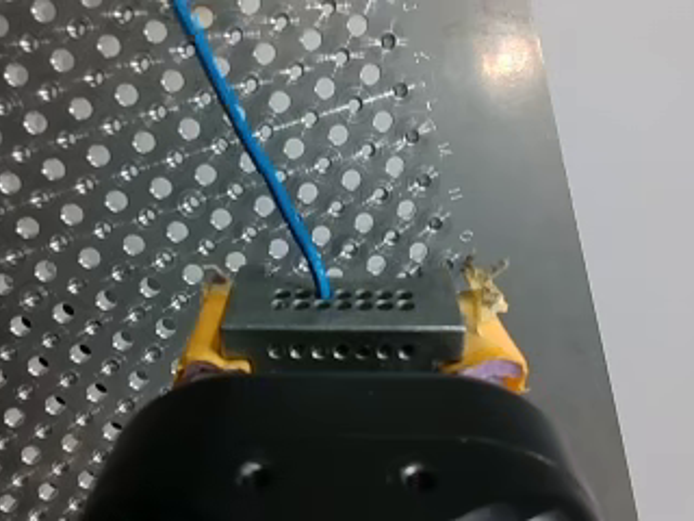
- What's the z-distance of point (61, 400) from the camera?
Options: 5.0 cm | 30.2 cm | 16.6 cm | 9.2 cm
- 30.2 cm
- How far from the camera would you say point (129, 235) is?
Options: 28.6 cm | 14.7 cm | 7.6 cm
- 28.6 cm
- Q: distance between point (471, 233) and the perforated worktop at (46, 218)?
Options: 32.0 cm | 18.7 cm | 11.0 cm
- 18.7 cm
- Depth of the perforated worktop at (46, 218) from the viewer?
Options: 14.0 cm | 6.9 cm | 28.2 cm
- 28.2 cm
